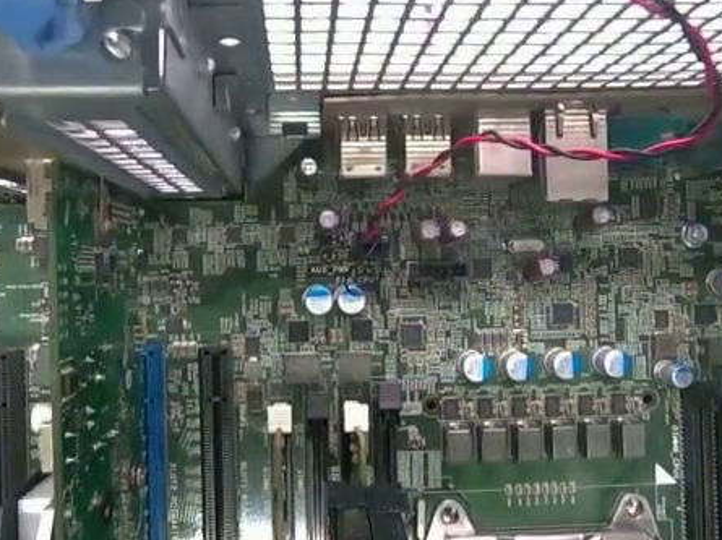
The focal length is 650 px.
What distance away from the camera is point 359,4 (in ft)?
0.35

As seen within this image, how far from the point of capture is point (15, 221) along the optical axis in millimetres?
184

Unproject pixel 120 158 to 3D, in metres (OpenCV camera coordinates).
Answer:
(-0.047, -0.022, 0.123)

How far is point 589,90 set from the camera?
0.16 meters

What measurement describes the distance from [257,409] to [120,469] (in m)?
0.05

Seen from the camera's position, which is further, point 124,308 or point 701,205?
point 701,205

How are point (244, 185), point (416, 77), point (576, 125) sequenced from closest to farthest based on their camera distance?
point (416, 77) → point (576, 125) → point (244, 185)

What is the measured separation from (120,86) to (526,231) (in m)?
0.14

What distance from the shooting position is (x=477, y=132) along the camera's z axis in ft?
0.55

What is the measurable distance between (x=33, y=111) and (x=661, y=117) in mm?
163

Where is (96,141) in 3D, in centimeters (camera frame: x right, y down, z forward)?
(-4.5, -2.2, 10.7)

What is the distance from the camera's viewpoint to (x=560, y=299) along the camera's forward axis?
0.20m

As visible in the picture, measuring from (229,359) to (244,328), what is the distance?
0.034ft

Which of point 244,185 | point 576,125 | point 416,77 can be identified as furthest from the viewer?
point 244,185

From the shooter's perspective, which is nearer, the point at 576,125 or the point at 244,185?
the point at 576,125

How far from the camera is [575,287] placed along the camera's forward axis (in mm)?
198

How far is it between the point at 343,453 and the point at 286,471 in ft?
0.06

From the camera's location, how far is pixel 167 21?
85mm

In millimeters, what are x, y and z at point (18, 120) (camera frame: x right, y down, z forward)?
(-49, -22, 89)

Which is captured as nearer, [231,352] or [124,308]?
[124,308]

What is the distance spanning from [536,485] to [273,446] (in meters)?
0.08

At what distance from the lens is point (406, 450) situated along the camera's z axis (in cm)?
19.3

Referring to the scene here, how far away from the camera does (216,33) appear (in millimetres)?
115
